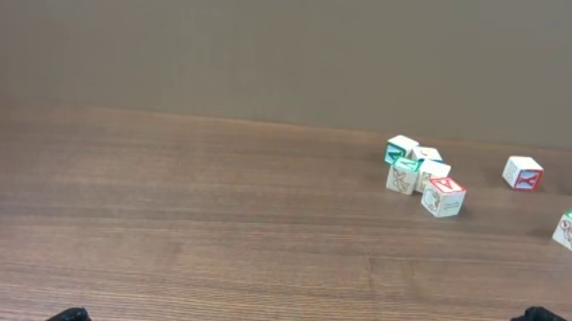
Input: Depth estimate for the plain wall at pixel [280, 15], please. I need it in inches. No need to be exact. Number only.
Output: 22
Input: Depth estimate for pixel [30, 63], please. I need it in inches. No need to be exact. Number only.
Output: 23
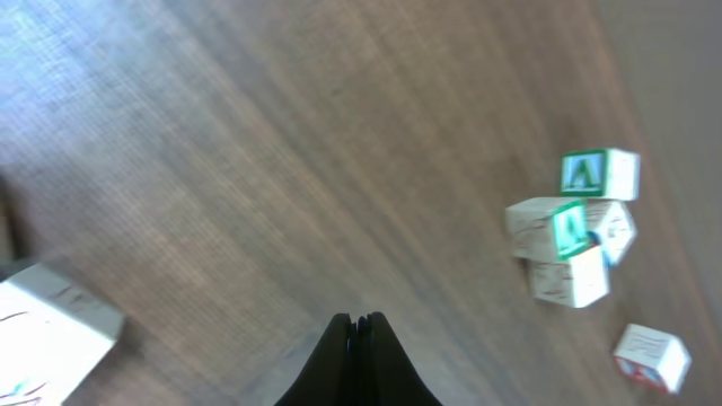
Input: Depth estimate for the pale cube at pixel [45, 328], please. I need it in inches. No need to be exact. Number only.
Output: 4
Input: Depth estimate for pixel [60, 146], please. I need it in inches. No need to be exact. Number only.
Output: 5
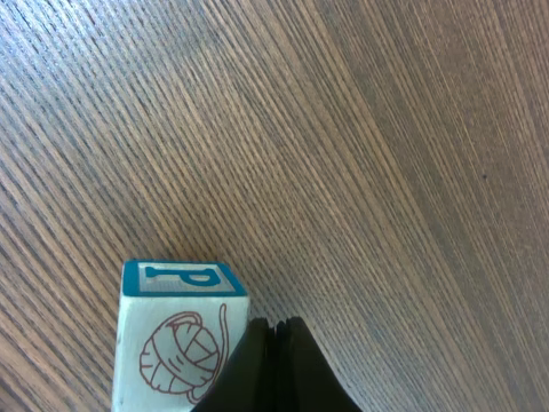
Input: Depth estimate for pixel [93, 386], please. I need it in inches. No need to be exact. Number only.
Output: 4
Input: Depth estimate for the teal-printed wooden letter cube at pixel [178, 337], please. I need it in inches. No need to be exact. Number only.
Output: 3
